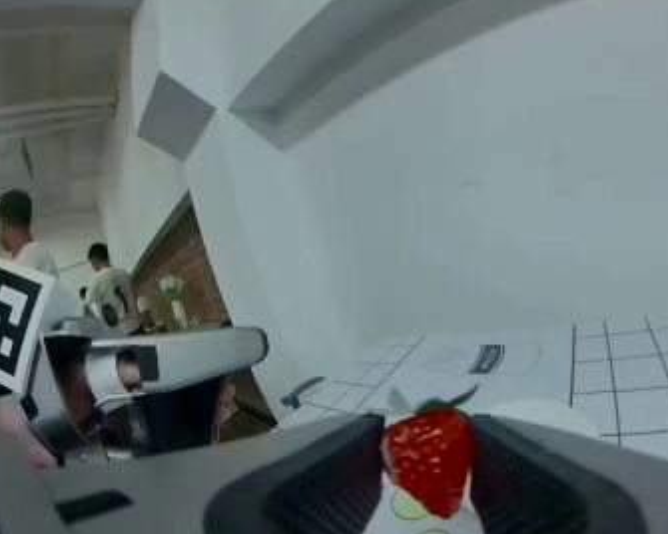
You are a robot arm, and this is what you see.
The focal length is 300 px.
pixel (395,178) observed depth = 675 mm.
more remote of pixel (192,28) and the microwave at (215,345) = Microwave not found.
